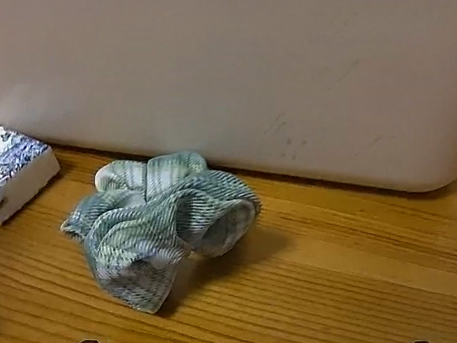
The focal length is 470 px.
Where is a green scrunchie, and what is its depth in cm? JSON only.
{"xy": [158, 226], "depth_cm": 14.5}
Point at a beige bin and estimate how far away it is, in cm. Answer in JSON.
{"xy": [236, 47], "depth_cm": 16.8}
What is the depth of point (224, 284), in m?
0.187
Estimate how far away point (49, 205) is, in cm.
21.5
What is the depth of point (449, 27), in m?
0.146
